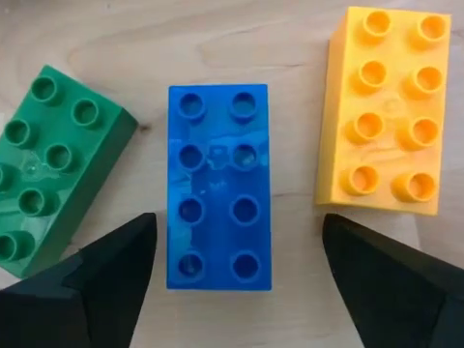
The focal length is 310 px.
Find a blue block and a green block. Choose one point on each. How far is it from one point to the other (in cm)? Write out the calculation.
Blue block: at (217, 126), depth: about 9.7 cm
Green block: at (17, 214), depth: about 9.7 cm
Gap in the image plane: about 6.8 cm
Depth gap = 9.7 - 9.7 = 0.0 cm
Distance = sqrt(gap in the image plane^2 + depth gap^2) = sqrt(6.8^2 + 0.0^2) = 6.8 cm
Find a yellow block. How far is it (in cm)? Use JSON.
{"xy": [383, 120], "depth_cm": 9.4}
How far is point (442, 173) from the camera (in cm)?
11.4
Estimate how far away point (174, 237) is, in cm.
9.3
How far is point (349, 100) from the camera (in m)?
0.098
